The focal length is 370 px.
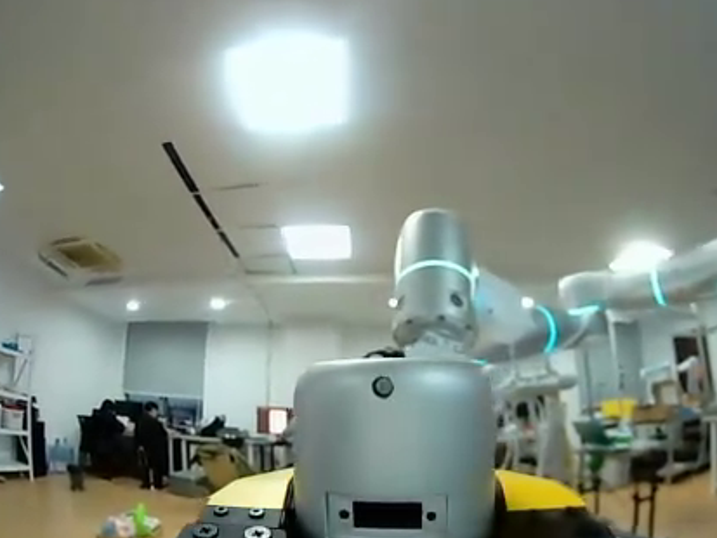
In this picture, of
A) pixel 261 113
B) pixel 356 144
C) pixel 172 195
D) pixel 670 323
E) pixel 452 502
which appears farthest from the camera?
pixel 670 323

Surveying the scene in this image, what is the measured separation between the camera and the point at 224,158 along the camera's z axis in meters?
2.295

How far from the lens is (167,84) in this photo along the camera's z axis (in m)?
1.643

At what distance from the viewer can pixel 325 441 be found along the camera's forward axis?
73 mm

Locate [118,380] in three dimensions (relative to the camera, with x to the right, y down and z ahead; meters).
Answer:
(-3.844, 1.586, 4.719)

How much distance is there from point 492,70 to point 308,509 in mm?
2035

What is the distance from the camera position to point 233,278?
4.010 meters

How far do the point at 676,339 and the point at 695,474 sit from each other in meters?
2.263

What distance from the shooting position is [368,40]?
1.536 m

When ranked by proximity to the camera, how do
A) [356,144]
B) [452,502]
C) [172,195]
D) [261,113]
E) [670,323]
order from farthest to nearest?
[670,323] > [172,195] > [356,144] > [261,113] > [452,502]

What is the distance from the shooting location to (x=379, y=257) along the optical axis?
3.760m

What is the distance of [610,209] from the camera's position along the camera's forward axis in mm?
2621

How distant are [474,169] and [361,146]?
0.797 m

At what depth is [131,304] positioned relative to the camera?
4.523 m

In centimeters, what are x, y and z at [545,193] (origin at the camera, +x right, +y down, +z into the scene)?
(144.1, -63.3, 258.2)

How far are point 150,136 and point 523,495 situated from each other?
2.540 metres

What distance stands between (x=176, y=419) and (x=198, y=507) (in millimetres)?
1697

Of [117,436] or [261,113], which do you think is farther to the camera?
[117,436]

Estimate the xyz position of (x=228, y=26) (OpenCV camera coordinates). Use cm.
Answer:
(-64.7, -116.5, 139.8)

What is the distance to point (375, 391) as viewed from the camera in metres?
0.072

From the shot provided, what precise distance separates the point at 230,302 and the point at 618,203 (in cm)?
450.5

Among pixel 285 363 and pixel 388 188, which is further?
pixel 285 363
